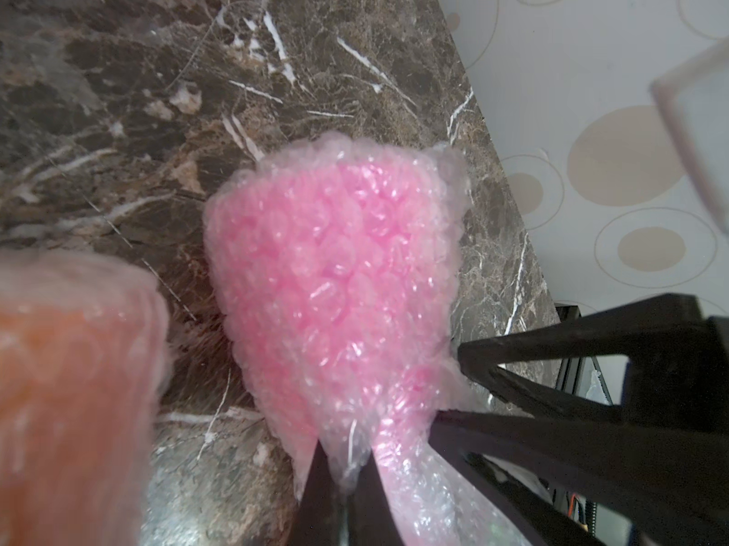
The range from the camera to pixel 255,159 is 6.2 inches.
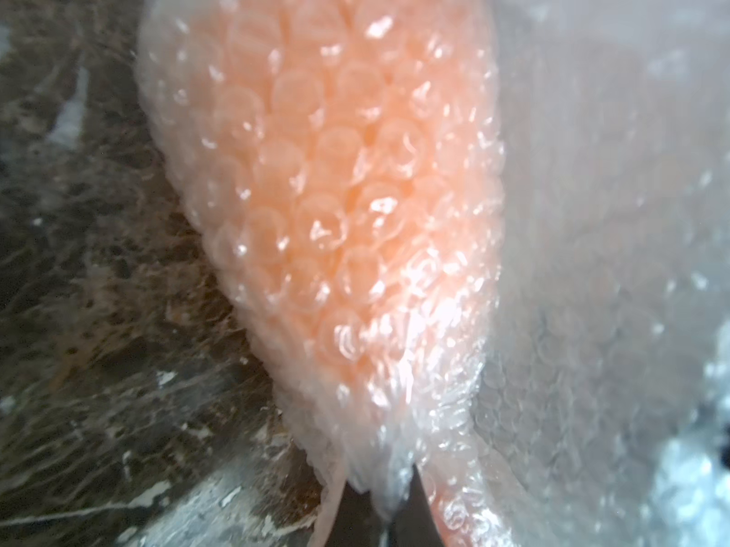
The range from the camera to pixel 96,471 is 3.7 inches.
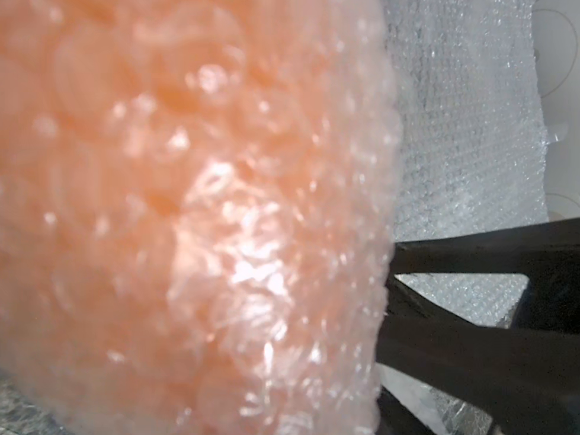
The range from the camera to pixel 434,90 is 12.5 inches.
